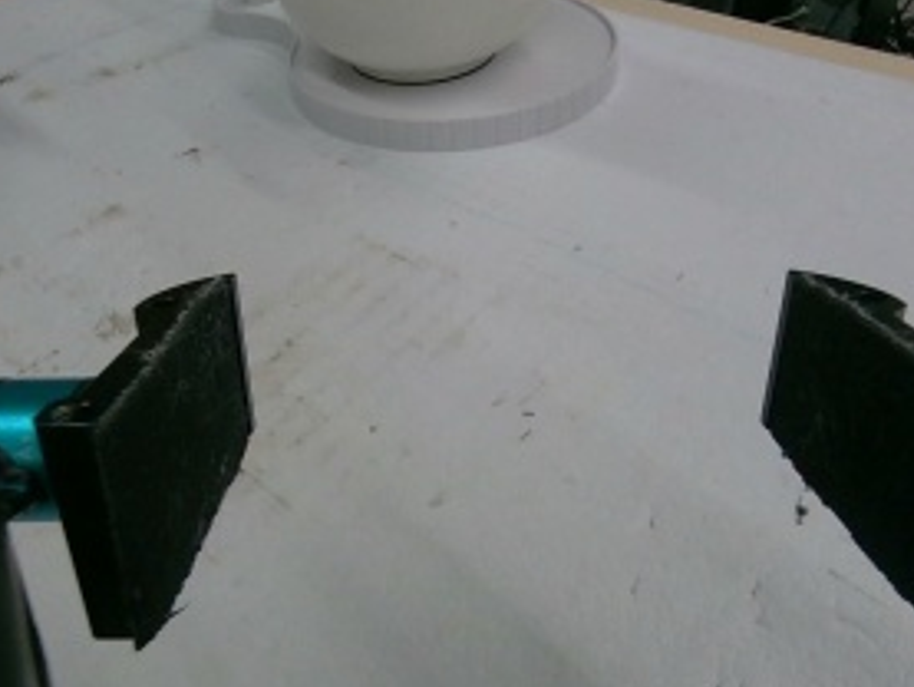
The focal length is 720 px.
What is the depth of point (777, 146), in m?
0.302
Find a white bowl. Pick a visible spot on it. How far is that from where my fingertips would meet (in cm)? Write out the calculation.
Where the fingertips would meet: at (508, 397), depth ≈ 11.2 cm
White bowl: at (420, 21), depth ≈ 29.4 cm
Ahead = object depth − fingertip depth = 29.4 − 11.2 = 18.2 cm
Right of the fingertips ≈ -2.1 cm
Down from the fingertips ≈ -14.4 cm
Distance = √(ahead² + right² + down²) = √(18.2² + (-2.1)² + (-14.4)²) = 23.3 cm
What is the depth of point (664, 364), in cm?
22.1
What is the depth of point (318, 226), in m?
0.283
